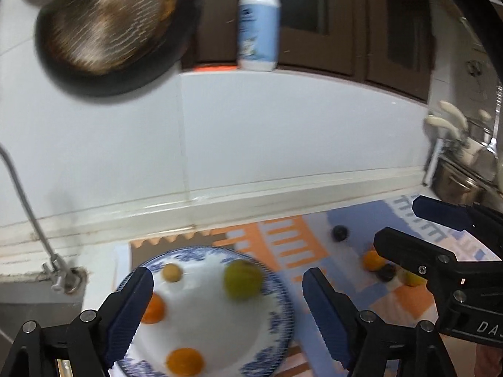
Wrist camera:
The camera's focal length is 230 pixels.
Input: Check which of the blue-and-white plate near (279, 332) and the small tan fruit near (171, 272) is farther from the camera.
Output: The small tan fruit
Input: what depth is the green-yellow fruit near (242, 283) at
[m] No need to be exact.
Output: Roughly 0.25 m
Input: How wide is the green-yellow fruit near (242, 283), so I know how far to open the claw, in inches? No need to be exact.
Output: Roughly 2 in
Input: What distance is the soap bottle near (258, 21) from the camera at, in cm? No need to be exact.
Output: Roughly 24 cm
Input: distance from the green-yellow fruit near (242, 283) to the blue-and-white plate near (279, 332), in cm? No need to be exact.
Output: Roughly 7 cm
